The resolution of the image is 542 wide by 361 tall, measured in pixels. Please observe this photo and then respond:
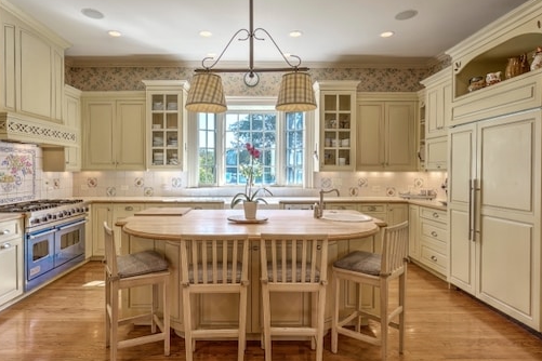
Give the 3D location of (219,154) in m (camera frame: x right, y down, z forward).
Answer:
(-0.82, -0.40, 5.65)

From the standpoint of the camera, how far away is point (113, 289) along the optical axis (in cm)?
218

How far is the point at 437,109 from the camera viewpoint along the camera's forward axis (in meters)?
4.84

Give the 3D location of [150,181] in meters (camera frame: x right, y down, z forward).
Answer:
(-1.84, 0.01, 5.46)

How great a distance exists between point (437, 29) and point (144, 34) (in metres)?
3.43

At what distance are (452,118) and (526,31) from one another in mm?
1042

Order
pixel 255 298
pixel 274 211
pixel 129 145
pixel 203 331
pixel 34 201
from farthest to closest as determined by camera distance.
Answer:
pixel 129 145
pixel 34 201
pixel 274 211
pixel 255 298
pixel 203 331

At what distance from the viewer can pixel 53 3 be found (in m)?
3.54

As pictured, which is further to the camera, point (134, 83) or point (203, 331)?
point (134, 83)

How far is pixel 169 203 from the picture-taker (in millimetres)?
4913

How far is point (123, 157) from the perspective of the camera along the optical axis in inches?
205

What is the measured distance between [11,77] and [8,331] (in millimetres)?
2380

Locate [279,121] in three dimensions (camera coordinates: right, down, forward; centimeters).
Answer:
(12, -90, 571)

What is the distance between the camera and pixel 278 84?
558 centimetres

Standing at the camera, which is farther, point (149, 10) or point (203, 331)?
point (149, 10)

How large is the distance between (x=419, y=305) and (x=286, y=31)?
10.8 ft

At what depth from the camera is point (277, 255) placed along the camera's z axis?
2.56m

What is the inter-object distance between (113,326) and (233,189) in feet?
11.4

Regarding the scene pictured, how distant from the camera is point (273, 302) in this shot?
2570mm

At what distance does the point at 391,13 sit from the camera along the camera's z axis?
3.96 m

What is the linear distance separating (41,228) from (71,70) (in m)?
2.83

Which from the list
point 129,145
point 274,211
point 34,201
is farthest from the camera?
point 129,145

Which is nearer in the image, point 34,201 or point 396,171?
point 34,201
